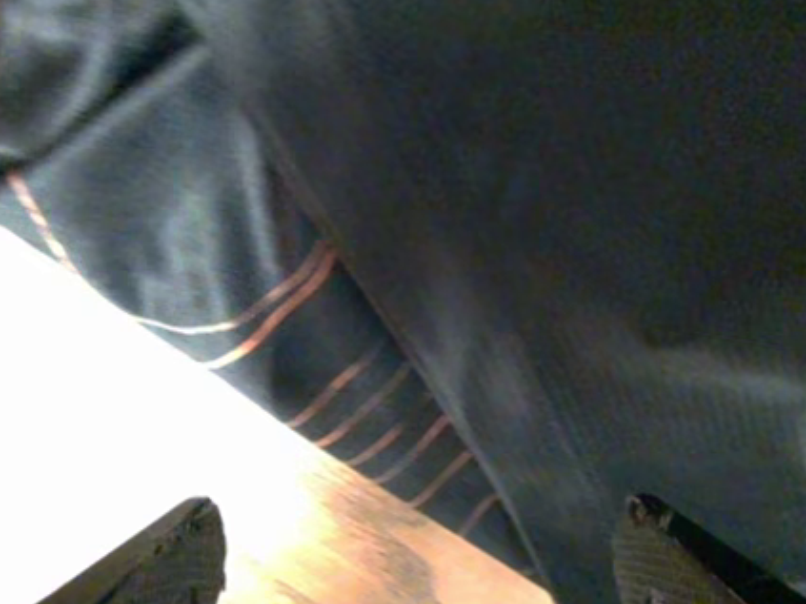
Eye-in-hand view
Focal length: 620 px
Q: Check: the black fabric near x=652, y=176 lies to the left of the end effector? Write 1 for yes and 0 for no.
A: 0
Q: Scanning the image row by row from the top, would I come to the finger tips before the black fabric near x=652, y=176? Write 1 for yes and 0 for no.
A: 0.
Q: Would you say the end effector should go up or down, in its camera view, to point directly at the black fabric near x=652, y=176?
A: Up.
